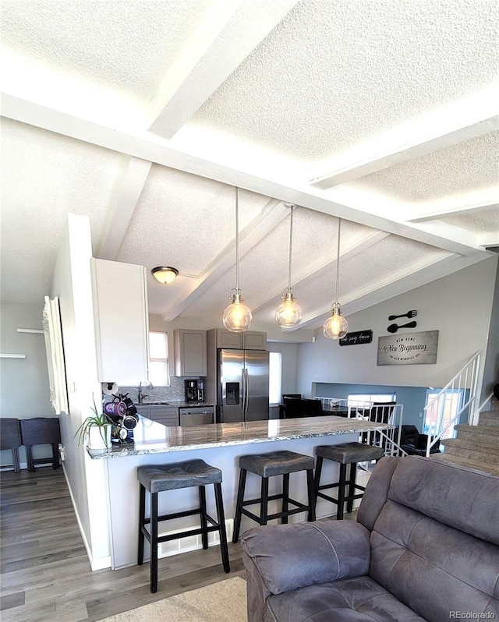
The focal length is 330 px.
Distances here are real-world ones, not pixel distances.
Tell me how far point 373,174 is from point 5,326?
498 centimetres

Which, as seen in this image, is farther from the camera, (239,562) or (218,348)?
(218,348)

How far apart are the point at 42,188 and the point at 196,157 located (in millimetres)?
1262

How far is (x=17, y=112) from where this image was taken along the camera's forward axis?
5.81 ft

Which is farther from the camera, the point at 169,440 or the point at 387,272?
the point at 387,272

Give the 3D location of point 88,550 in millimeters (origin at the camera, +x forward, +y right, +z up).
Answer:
(2395, -1184, -1763)

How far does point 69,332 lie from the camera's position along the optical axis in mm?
2662

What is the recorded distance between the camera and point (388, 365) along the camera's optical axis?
227 inches

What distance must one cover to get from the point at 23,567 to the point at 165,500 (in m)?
1.04

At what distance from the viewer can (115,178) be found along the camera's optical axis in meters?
2.54

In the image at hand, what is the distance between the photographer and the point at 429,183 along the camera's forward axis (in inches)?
112

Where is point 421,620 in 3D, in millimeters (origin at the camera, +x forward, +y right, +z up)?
(1297, 685, -1231)

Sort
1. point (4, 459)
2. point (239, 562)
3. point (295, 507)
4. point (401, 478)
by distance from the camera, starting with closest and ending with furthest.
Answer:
point (401, 478) < point (239, 562) < point (295, 507) < point (4, 459)

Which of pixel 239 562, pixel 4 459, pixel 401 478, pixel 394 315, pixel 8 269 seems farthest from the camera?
pixel 394 315

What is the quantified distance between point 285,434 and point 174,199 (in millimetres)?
2239

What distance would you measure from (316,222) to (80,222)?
241 centimetres

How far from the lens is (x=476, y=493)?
1.39m

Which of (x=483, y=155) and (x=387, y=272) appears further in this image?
(x=387, y=272)

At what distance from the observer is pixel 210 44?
4.61 feet

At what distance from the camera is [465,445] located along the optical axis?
417cm

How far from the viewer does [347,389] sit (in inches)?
282

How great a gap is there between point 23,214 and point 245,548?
9.80 feet

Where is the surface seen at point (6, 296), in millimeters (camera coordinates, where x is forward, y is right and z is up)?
(4410, -3289, 195)
